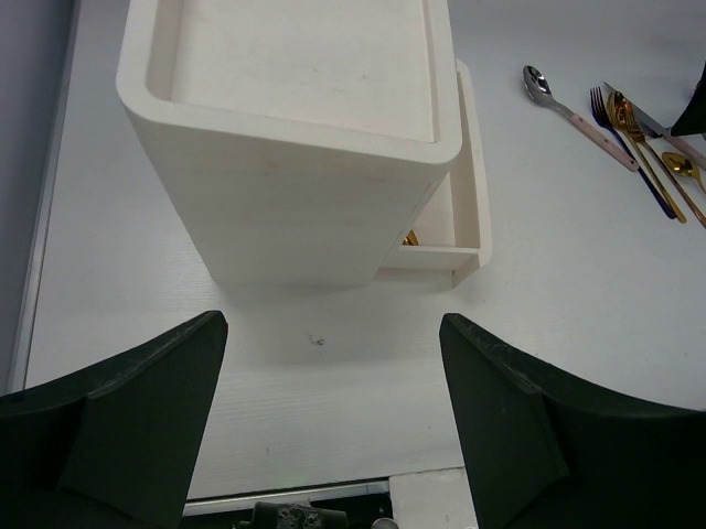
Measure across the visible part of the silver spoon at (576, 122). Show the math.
Actual span ~ 18.0 cm
Edge pixels: (523, 73), (617, 161)
Span in pixels = sqrt((617 - 523)**2 + (161 - 73)**2) = 129 px
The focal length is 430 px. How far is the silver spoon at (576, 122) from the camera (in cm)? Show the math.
Depth = focal length * actual span / span in pixels = 430 * 18.0 / 129 = 60.0 cm
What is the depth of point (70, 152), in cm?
49.2
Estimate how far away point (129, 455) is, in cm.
8.5
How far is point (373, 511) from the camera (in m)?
0.413
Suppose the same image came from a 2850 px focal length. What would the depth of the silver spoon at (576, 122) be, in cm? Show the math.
Depth = focal length * actual span / span in pixels = 2850 * 18.0 / 129 = 397.7 cm
